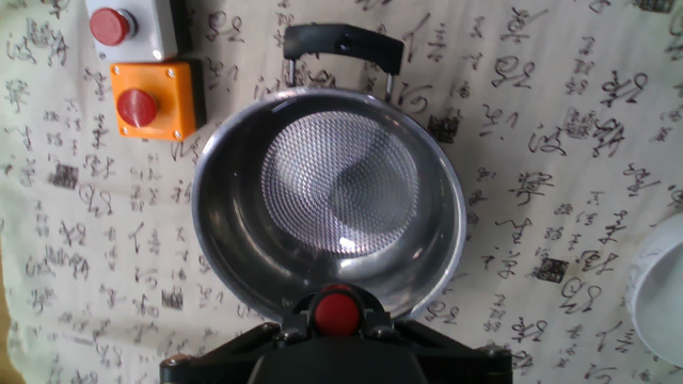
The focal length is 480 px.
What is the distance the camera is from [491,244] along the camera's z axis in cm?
46.7

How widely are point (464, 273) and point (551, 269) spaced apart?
0.08 meters

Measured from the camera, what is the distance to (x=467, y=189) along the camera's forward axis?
449 millimetres

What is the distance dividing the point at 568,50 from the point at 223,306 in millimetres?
428

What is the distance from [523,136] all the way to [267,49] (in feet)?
0.78

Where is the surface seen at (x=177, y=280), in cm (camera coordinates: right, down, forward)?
(-18.6, 10.3, 53.7)

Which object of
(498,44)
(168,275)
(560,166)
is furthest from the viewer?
(168,275)

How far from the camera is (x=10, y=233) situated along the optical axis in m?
0.55

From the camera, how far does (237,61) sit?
43.7cm

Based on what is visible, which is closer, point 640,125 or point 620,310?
point 640,125

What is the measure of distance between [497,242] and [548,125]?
0.12 m

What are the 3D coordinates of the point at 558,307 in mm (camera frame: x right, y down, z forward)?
(212, 119, 481)

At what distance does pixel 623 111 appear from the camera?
40.6 centimetres

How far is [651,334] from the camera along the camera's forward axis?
449 mm

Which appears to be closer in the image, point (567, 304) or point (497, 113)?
point (497, 113)

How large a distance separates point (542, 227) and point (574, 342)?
0.445ft

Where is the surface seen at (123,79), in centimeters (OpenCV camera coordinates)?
(-18.7, -9.1, 40.9)

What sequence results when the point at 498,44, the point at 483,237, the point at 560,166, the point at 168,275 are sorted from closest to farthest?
the point at 498,44, the point at 560,166, the point at 483,237, the point at 168,275

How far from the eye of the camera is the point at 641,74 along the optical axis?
0.39m

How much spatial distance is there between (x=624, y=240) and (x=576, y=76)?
0.16 metres

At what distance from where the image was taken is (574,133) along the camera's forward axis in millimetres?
417

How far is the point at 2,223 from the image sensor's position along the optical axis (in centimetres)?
54.0
